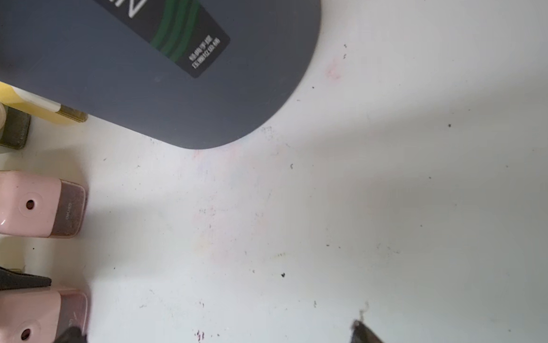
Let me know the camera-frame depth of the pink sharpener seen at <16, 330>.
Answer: About 22 centimetres
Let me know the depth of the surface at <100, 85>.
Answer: About 14 centimetres
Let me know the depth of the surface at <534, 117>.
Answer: About 19 centimetres
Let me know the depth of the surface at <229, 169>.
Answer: About 24 centimetres
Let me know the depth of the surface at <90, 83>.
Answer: About 14 centimetres
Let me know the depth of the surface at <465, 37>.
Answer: About 21 centimetres
